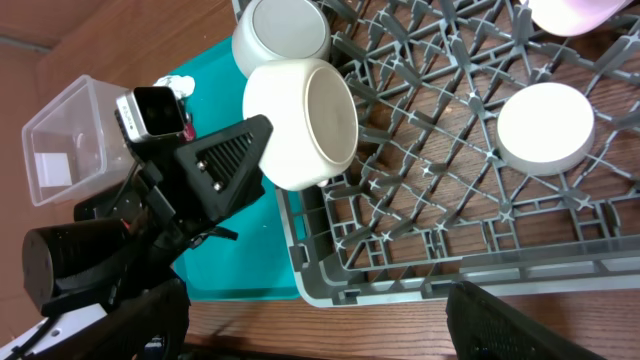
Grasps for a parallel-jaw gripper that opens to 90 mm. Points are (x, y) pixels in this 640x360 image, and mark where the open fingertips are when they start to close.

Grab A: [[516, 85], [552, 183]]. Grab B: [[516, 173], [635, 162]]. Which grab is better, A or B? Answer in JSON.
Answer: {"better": "A", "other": "slips"}

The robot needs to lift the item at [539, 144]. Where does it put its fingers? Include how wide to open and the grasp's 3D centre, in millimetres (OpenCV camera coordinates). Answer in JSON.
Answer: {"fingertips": [[495, 100], [593, 166]], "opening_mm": 85, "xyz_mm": [176, -37, 253]}

